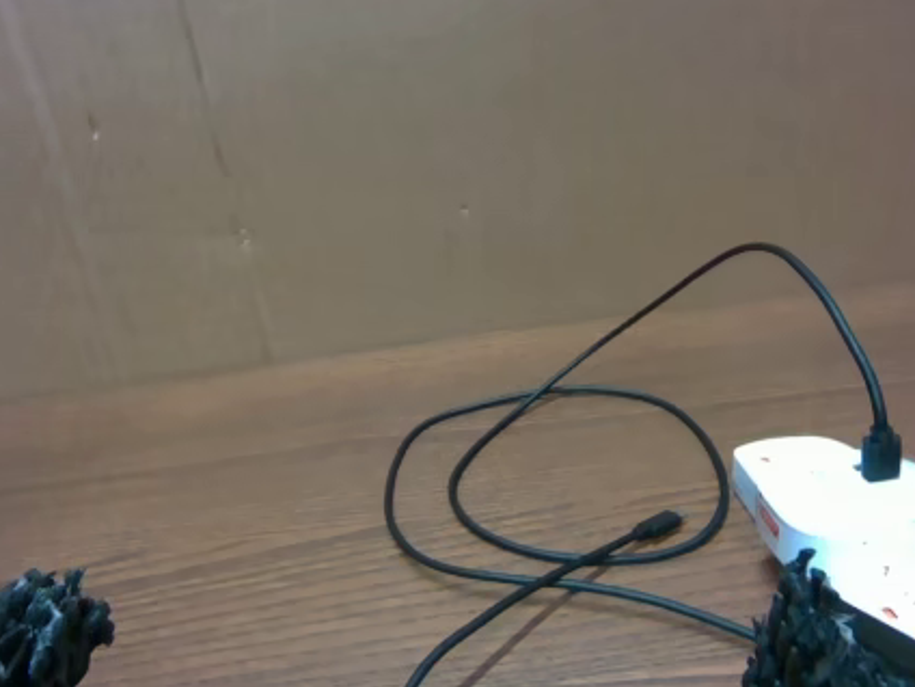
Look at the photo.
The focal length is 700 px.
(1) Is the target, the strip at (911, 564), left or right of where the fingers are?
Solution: right
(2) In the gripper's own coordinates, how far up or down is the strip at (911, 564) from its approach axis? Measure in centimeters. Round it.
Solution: down: 12 centimeters
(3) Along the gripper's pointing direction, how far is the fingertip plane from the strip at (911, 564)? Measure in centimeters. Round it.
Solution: 15 centimeters
